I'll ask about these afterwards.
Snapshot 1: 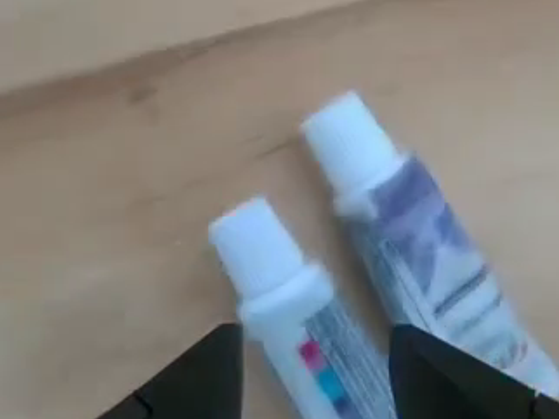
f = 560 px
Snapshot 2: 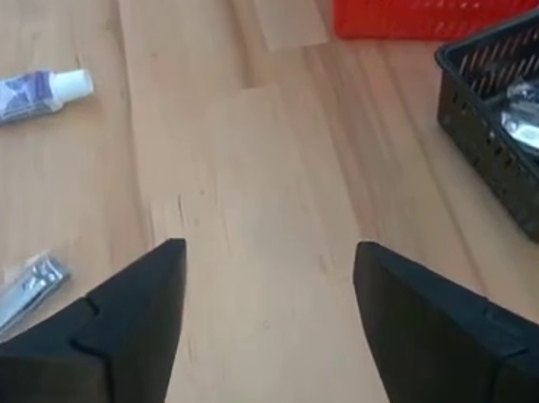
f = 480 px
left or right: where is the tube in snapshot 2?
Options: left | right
left
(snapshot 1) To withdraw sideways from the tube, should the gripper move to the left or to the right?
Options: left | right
left
